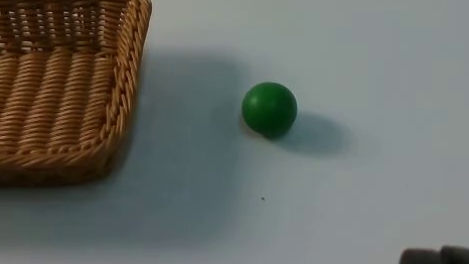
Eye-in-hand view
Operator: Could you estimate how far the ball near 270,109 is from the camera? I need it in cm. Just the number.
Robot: 47.7
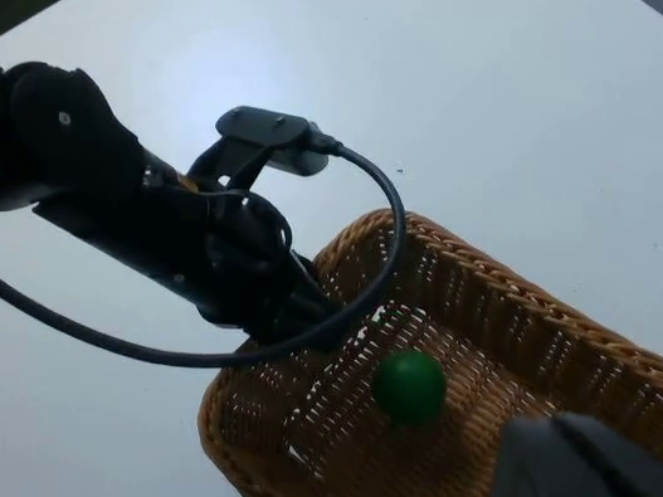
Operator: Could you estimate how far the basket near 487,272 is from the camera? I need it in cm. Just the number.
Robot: 47.3
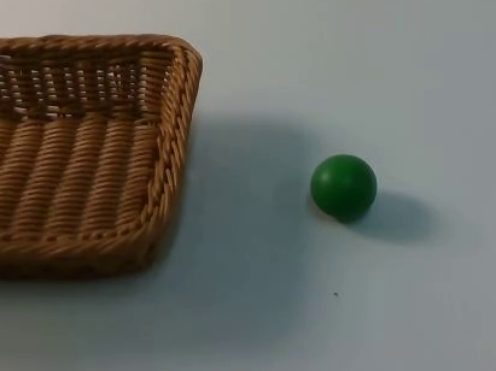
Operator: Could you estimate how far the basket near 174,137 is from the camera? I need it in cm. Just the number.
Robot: 49.6
